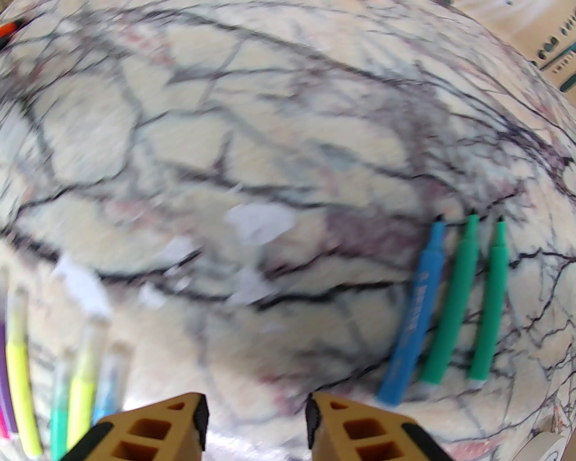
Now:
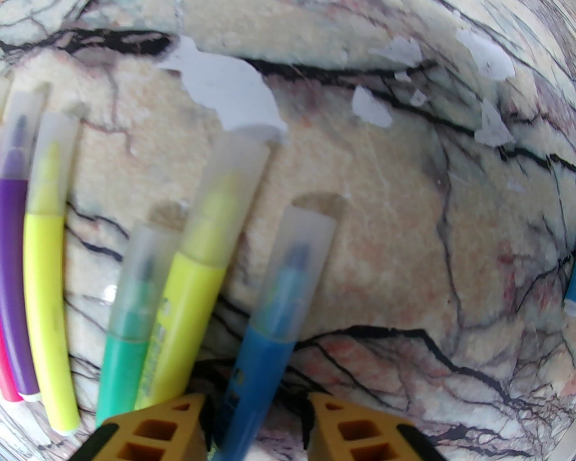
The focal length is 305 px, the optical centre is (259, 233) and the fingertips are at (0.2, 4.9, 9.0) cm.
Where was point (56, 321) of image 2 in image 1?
[25, 396]
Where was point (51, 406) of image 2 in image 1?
[25, 441]
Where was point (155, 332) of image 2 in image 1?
[69, 408]
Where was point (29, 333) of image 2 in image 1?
[12, 401]
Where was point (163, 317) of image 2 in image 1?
[71, 401]
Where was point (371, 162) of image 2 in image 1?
[152, 329]
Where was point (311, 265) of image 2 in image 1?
[118, 379]
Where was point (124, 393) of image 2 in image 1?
[62, 438]
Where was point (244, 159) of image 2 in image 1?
[91, 334]
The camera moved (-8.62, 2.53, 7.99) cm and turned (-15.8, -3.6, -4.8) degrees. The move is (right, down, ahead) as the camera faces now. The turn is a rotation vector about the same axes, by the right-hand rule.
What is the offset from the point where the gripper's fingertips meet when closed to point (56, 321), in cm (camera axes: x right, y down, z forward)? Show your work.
Same point in image 1: (25, 396)
Lens distortion: too large to triangulate
Estimated depth ≈ 8.8 cm
Right of the camera ≈ -7.4 cm
Down from the camera ≈ 3.2 cm
Offset = (right, down, depth) − fingertips = (-7.4, 3.2, 8.8) − (0.2, 4.9, 9.0) = (-7.6, -1.7, -0.2) cm
Between the fingers? no
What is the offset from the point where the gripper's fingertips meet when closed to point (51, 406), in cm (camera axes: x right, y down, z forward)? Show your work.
Same point in image 1: (25, 441)
Lens distortion: too large to triangulate
Estimated depth ≈ 8.5 cm
Right of the camera ≈ -8.7 cm
Down from the camera ≈ 7.2 cm
Offset = (right, down, depth) − fingertips = (-8.7, 7.2, 8.5) − (0.2, 4.9, 9.0) = (-8.9, 2.3, -0.5) cm
Between the fingers? no
